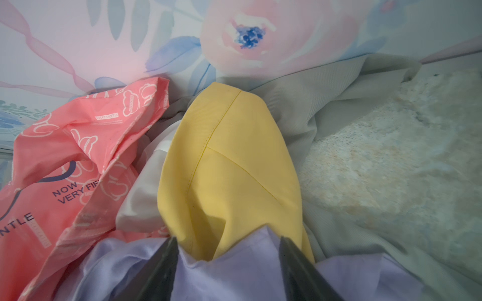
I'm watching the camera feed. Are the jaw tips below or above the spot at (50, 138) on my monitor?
The jaw tips appear below the spot at (50, 138) in the photo.
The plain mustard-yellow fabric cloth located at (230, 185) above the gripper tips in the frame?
Yes.
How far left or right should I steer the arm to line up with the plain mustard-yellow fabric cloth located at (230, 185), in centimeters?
0.3 cm right, roughly.
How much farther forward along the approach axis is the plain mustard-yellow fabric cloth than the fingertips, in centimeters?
The plain mustard-yellow fabric cloth is 5.3 cm ahead.
